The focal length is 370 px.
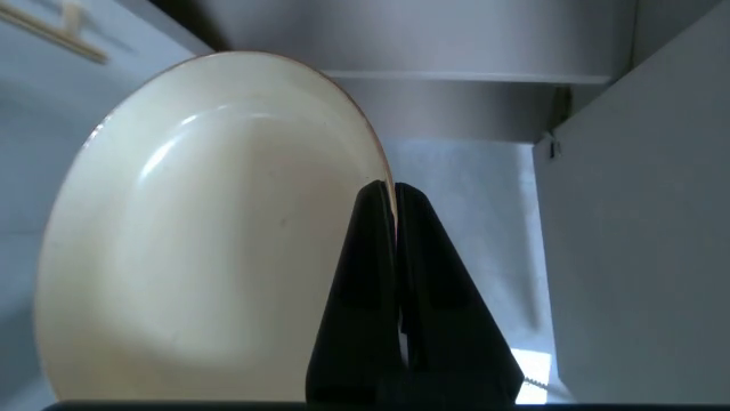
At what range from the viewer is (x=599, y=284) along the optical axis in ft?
1.151

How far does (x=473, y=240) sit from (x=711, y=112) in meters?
0.577

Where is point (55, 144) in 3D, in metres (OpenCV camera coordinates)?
(-0.543, -0.106, 0.660)

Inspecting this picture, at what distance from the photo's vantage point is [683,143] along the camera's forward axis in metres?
0.215

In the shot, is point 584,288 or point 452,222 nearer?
point 584,288

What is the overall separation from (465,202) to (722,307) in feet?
1.857

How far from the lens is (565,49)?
13.45 inches

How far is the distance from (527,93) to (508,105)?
0.034 m

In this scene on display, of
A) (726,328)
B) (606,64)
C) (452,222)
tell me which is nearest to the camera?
(726,328)

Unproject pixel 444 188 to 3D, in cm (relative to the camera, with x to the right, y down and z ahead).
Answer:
(17.1, -3.1, 77.2)

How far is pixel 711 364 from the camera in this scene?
8.34 inches

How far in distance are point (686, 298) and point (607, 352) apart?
0.499 ft

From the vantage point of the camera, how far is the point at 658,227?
0.814ft

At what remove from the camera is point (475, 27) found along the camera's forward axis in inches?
14.32

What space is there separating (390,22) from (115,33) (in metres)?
0.248

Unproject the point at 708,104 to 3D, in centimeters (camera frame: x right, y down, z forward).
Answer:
(18.2, -5.2, 19.3)

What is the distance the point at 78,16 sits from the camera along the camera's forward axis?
26.8 centimetres

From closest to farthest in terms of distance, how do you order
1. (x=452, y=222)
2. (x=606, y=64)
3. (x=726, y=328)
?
1. (x=726, y=328)
2. (x=606, y=64)
3. (x=452, y=222)

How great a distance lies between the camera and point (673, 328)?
0.796ft

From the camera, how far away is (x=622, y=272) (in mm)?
304

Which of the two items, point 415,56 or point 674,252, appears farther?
point 415,56

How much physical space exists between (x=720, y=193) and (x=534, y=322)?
0.597 metres
